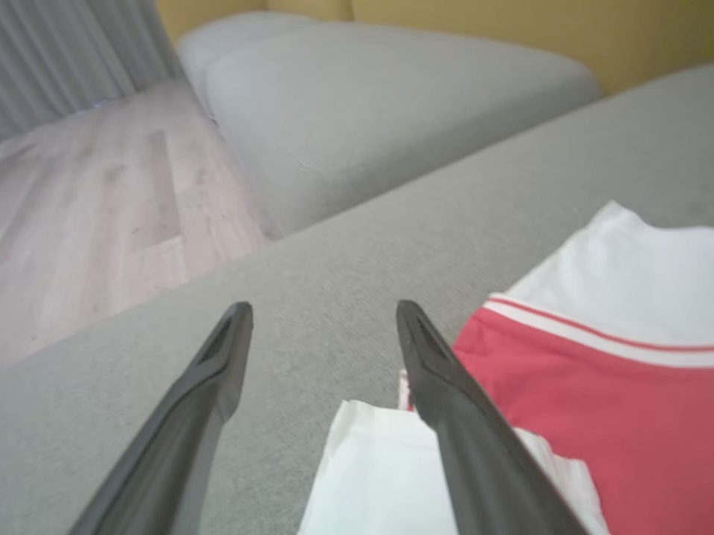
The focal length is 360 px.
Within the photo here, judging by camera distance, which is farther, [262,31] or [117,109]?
[117,109]

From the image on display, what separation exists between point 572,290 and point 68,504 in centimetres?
31.9

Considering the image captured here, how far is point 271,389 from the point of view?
212 mm

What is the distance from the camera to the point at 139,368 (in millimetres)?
246

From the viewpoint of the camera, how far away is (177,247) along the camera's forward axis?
1.026 meters

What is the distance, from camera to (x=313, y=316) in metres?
0.251

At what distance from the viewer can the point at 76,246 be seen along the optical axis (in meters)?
1.141

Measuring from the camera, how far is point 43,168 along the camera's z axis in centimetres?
182.8

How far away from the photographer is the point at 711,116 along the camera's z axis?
1.207 feet

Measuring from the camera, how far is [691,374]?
0.174 metres

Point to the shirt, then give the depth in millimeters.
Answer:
(628, 401), 172 millimeters

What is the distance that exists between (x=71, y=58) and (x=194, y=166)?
215.4 centimetres

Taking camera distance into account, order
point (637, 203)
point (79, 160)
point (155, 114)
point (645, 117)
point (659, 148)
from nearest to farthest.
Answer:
point (637, 203) → point (659, 148) → point (645, 117) → point (79, 160) → point (155, 114)

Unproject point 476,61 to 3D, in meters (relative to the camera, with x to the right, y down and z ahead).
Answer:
(0.208, -0.362, 0.664)

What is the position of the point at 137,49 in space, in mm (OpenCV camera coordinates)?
(-1701, -1710, 2689)

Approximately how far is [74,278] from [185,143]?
913mm

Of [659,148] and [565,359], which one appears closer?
[565,359]

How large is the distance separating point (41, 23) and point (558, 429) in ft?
11.997
